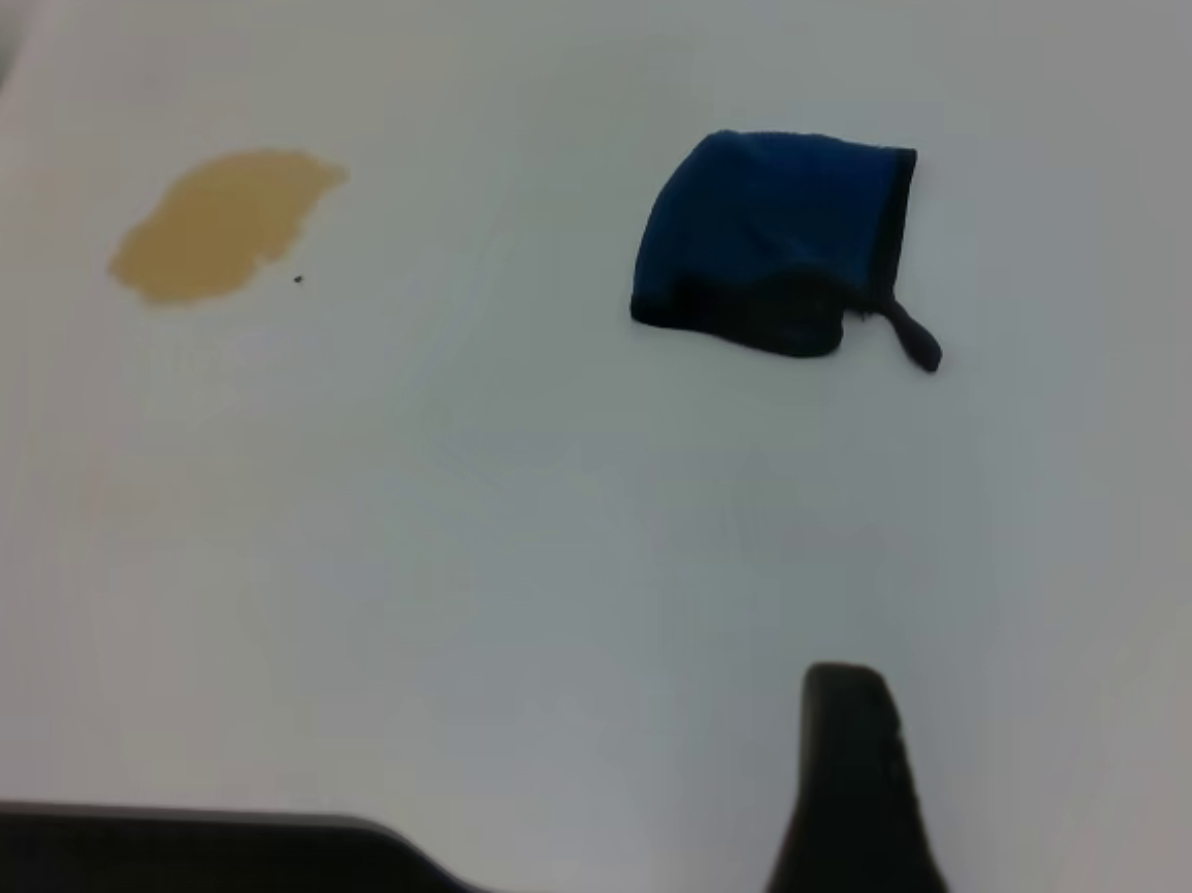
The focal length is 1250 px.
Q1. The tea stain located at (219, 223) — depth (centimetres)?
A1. 61.6 centimetres

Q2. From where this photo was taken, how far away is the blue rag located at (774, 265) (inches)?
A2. 23.4 inches

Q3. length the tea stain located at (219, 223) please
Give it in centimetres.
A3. 10.7 centimetres

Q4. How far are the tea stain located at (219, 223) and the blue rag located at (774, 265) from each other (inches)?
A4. 10.6 inches

